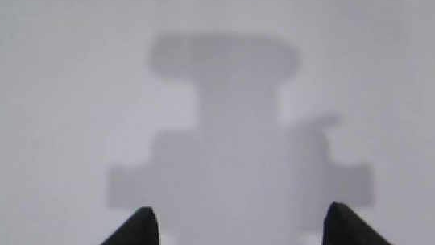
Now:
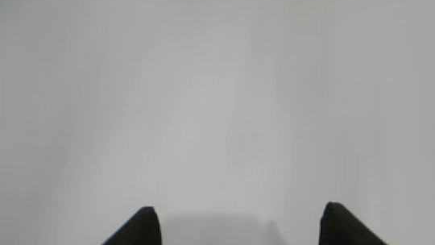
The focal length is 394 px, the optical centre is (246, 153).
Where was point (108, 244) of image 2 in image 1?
on the gripper
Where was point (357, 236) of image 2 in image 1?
on the gripper
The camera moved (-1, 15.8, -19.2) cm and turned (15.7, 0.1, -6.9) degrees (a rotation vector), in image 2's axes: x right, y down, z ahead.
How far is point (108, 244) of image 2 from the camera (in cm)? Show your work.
Same point in image 1: it moves with the camera, so can't triangulate
Estimated depth ~ 9.6 cm
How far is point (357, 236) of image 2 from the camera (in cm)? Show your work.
Same point in image 1: it moves with the camera, so can't triangulate
Estimated depth ~ 9.7 cm
